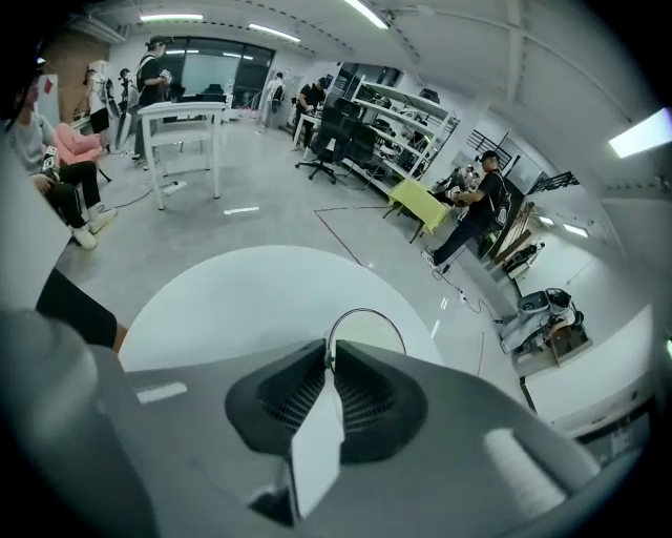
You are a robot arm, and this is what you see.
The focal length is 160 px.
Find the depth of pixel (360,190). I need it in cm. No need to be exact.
273 cm

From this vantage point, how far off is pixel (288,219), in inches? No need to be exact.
59 in

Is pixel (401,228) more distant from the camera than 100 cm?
Yes

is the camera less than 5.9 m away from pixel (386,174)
Yes

